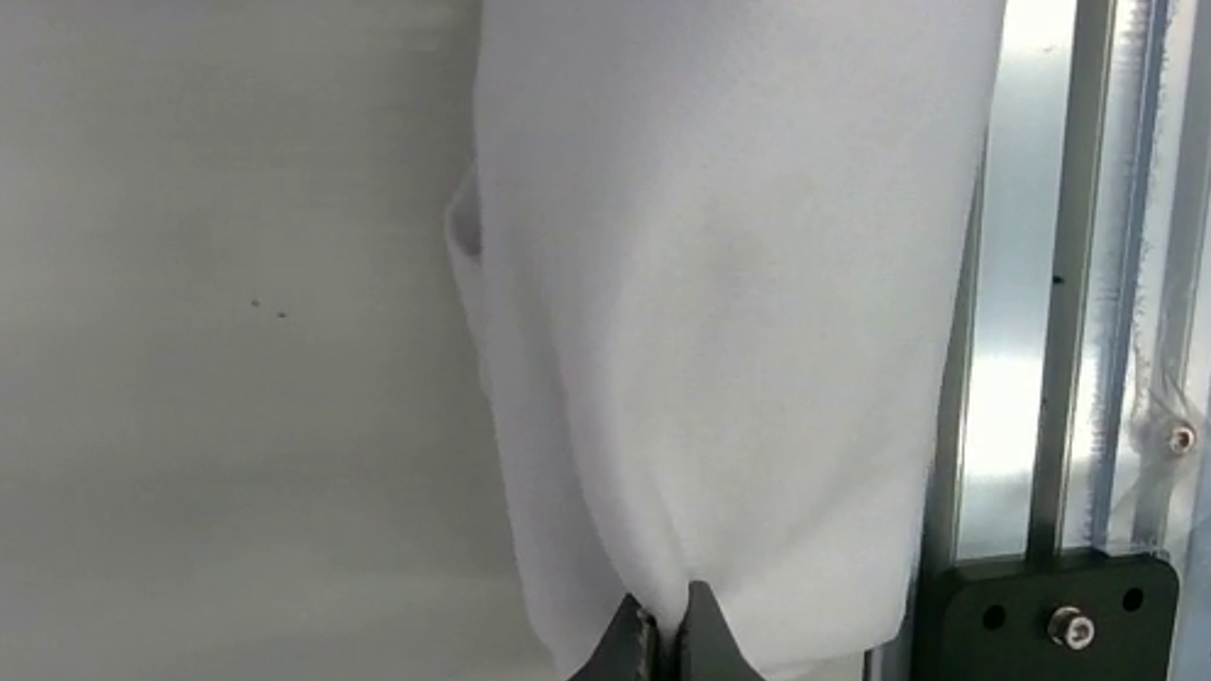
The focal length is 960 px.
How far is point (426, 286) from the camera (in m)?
0.18
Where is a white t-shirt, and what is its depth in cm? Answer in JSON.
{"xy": [723, 264], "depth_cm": 13.4}
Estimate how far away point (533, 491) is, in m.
0.15
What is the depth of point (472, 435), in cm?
19.3
